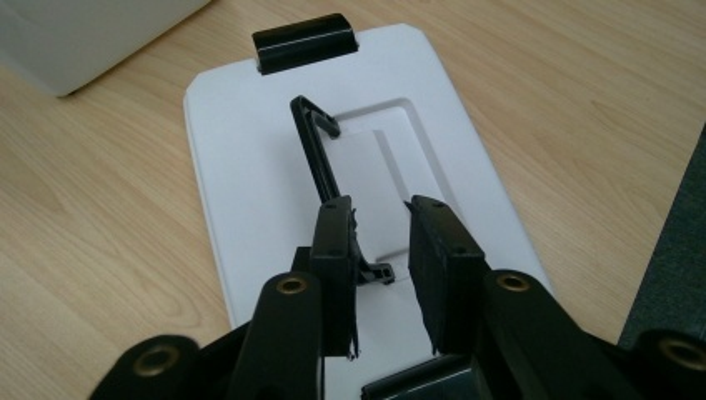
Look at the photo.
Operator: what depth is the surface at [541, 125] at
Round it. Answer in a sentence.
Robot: That's 10 inches.
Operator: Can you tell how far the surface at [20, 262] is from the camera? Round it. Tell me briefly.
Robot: 9 inches.
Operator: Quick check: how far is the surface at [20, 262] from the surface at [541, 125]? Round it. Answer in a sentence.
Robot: The distance is about 14 inches.
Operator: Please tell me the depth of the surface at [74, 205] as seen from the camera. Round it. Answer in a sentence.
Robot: I'd say 9 inches.
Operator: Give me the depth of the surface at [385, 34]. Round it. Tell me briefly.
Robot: 10 inches.
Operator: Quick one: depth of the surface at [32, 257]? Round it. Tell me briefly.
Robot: Around 9 inches.
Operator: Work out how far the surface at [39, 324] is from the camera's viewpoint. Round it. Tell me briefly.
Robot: Approximately 8 inches.
